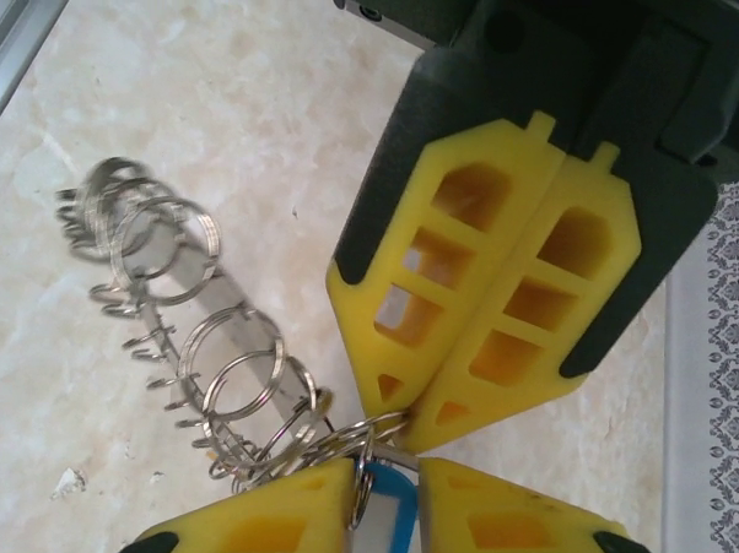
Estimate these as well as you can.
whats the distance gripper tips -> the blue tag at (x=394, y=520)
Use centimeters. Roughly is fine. That's about 1 centimeter.
